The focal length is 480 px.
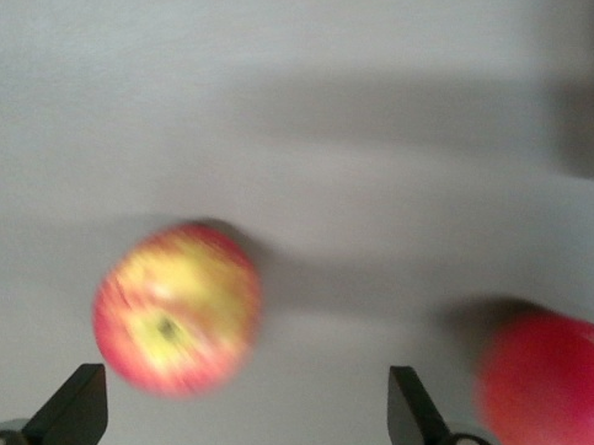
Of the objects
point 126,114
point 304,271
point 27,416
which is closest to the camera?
point 126,114

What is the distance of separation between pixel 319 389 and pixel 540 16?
21.4 centimetres

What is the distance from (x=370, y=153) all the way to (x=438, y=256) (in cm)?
6.3

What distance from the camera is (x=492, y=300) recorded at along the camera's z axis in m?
0.25

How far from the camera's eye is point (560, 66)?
213 millimetres

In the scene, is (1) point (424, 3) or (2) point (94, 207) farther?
(2) point (94, 207)

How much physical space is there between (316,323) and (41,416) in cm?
15.9

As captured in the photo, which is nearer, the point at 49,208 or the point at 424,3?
the point at 424,3

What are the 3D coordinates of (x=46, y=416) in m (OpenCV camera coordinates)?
(-0.063, 0.048, 0.117)

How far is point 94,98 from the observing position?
0.741ft

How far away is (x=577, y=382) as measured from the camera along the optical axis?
203mm

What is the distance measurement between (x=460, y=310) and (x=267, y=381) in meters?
0.11

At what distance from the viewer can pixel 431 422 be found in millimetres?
120

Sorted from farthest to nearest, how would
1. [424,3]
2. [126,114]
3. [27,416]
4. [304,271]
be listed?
1. [27,416]
2. [304,271]
3. [126,114]
4. [424,3]

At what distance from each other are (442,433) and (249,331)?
10.2cm

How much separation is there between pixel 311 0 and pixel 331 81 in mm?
36

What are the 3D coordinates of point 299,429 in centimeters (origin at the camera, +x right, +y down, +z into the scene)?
(0.1, 12.0, 27.8)

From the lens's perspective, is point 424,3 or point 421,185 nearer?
point 424,3

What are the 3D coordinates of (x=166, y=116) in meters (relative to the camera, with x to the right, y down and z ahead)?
(-0.063, -0.052, 0.227)

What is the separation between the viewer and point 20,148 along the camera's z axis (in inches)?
9.26

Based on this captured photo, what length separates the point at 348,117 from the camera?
224 mm

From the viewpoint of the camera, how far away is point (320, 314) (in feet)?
0.84

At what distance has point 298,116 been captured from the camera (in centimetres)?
22.5
